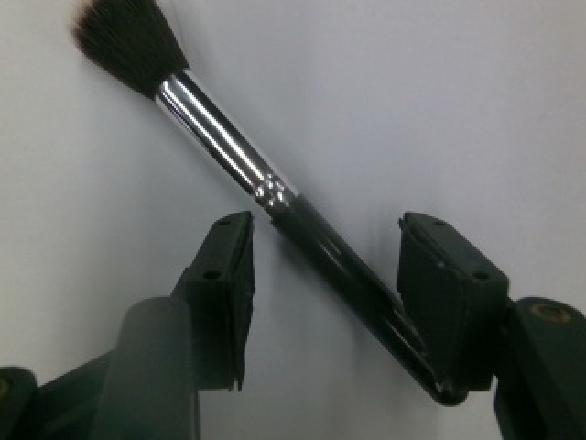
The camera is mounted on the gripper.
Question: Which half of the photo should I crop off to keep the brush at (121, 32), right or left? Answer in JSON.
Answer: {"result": "right"}

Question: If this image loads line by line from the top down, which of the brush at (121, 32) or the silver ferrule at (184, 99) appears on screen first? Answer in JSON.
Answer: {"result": "the brush"}

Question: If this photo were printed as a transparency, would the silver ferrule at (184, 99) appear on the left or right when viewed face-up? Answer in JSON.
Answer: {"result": "left"}

